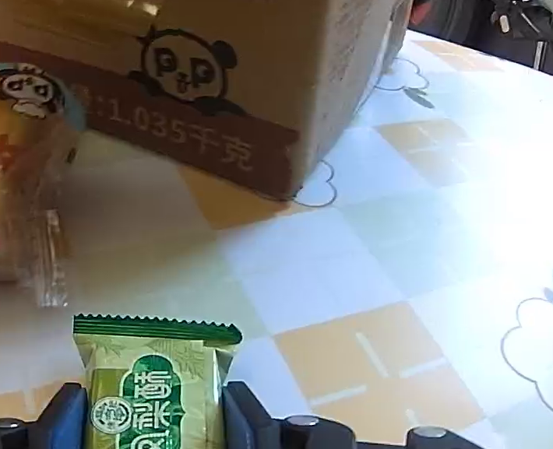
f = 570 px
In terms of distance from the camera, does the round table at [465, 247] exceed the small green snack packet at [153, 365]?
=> Yep
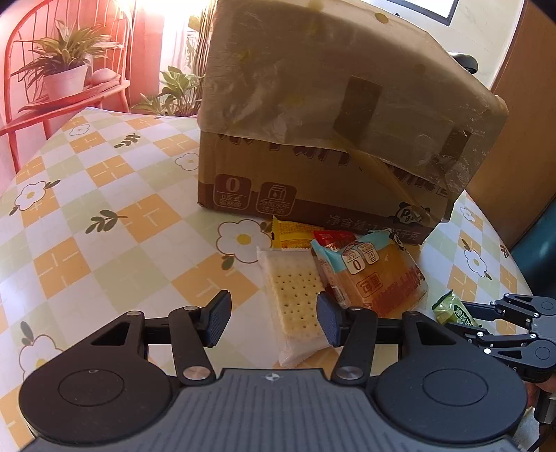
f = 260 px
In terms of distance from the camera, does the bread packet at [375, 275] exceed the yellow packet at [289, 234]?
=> Nope
